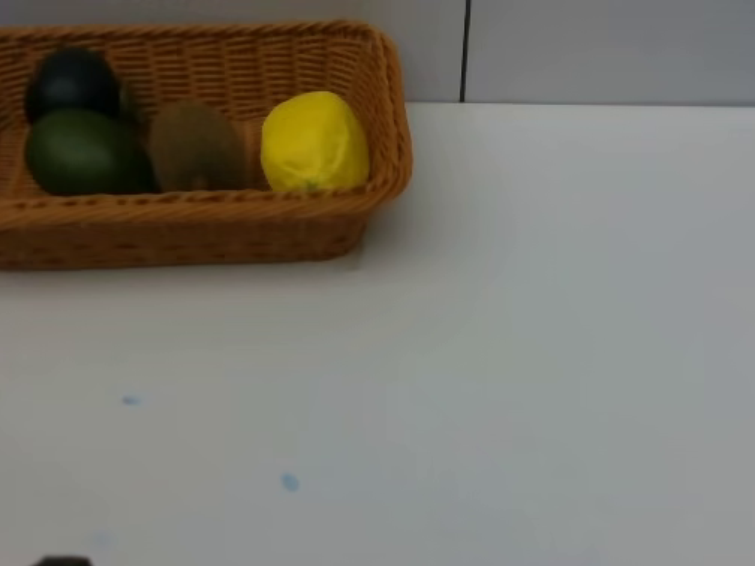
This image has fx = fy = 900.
<question>Which way along the image's horizontal axis does the dark fruit at x=75, y=78 need to go to meet the lemon? Reply with left or right.</question>
<answer>right</answer>
<question>Suppose the fingers open to 4 cm. Is the lemon too wide to slip between them? Write 1 for yes and 0 for no.</question>
<answer>1</answer>
